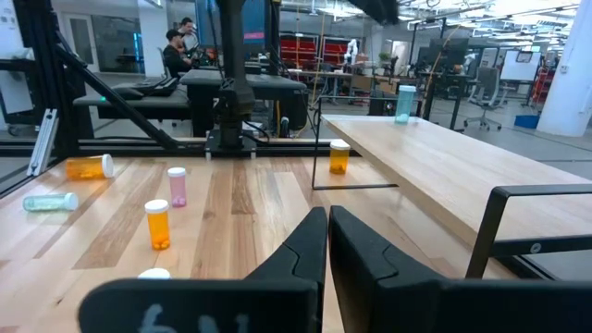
**Question:** Would lining up on the pink bottle mean heading right?
**Answer:** no

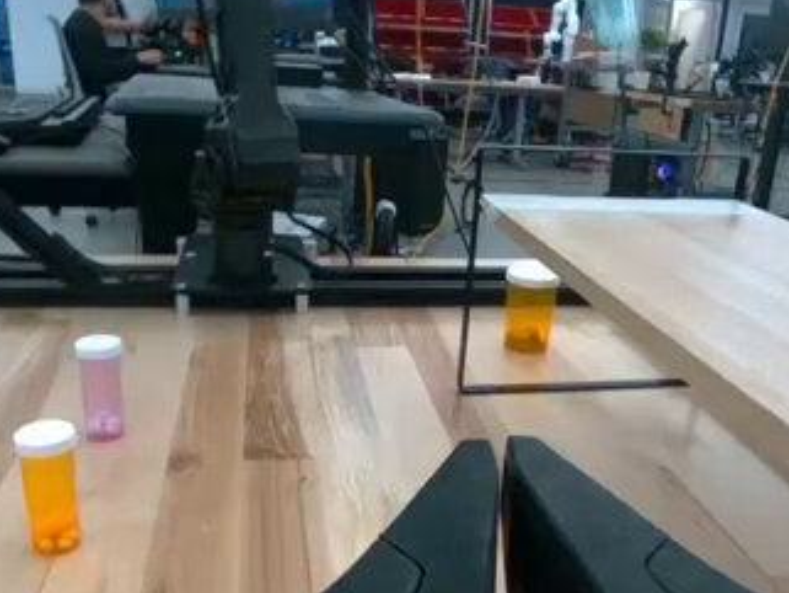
**Question:** Would lining up on the pink bottle mean heading right?
**Answer:** no

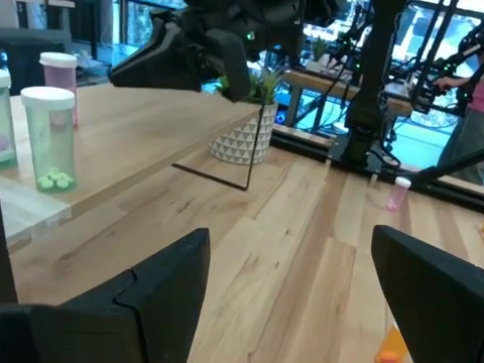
**Question:** Would lining up on the pale green medicine bottle at pixel x=49, y=101 mean heading right?
**Answer:** no

